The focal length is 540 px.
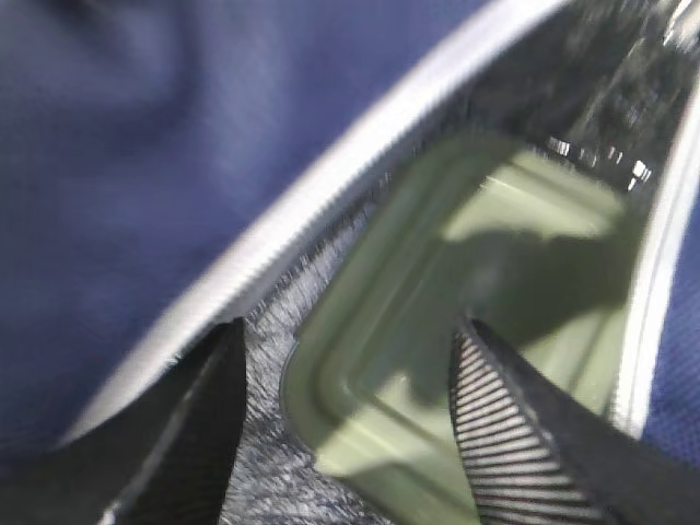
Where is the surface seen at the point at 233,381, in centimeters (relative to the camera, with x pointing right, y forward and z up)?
(-2.4, 10.7, -2.8)

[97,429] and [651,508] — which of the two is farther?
[97,429]

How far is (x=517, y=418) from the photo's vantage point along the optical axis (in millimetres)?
82

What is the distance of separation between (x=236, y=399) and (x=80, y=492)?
4.9 centimetres

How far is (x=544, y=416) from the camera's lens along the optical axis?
8.0cm

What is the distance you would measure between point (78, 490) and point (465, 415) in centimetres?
7.2

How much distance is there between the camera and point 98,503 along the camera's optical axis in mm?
59

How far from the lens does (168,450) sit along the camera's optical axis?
74 mm

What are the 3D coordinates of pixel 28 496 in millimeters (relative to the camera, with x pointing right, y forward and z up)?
(-37, 61, -29)

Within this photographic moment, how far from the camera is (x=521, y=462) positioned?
7.9cm

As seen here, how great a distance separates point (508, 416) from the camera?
0.279ft

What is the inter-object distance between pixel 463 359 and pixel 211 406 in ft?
0.163

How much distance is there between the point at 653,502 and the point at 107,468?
0.209 ft

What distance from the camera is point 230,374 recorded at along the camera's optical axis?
0.105m

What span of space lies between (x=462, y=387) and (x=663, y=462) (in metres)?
0.045

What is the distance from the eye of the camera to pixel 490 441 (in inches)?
3.70

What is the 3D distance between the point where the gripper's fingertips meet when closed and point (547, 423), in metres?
0.052

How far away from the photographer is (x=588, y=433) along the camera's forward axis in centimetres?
7.5

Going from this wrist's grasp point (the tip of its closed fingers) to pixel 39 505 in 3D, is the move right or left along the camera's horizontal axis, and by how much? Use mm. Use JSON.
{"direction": "left", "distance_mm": 33}

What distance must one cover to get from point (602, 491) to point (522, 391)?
2.6 centimetres

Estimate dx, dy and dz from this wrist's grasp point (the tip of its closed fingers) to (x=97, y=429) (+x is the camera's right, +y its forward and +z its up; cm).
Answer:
(-3.5, -4.4, -0.1)

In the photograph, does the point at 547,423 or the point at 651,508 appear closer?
the point at 651,508

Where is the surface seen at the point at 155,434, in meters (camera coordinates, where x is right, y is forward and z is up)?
(-0.028, 0.076, -0.027)
